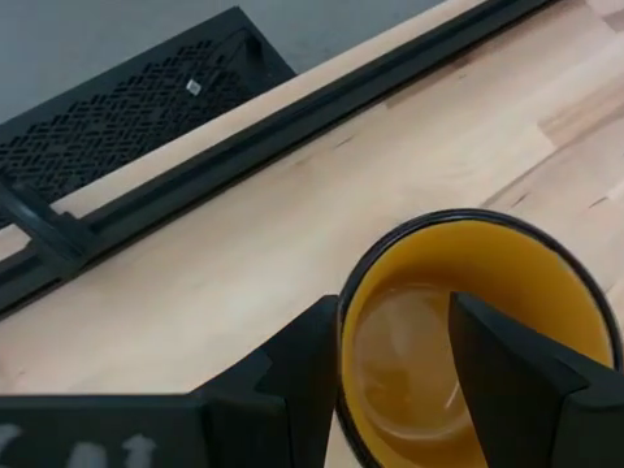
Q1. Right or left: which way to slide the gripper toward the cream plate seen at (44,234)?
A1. not in view

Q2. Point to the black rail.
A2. (259,130)

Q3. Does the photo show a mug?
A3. yes

